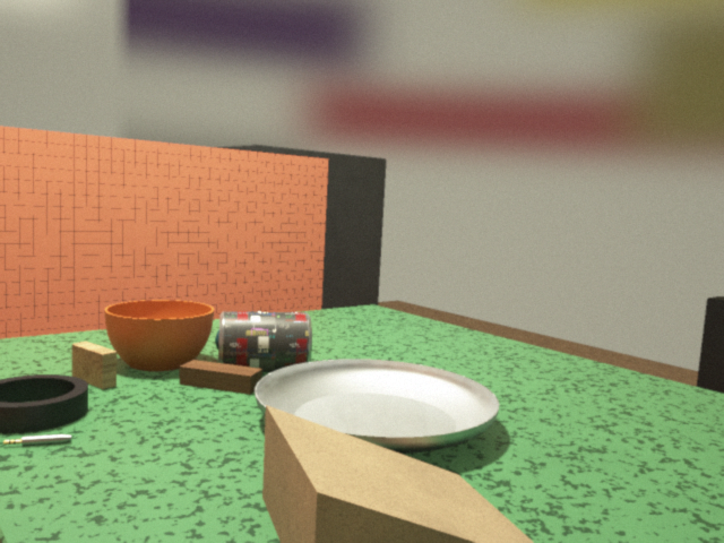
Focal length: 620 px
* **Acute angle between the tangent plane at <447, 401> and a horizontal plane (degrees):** 21 deg
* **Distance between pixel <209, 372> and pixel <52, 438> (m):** 0.193 m
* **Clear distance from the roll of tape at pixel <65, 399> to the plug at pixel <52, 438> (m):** 0.026 m
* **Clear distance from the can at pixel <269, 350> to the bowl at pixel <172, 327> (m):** 0.009 m
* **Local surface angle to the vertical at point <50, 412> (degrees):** 0 deg
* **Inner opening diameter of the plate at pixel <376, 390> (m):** 0.236 m
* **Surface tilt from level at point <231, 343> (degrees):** 79 deg
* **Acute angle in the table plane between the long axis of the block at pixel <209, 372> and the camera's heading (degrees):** 76 deg
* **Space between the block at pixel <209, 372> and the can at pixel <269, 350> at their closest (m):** 0.008 m
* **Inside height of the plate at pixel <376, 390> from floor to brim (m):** 0.029 m
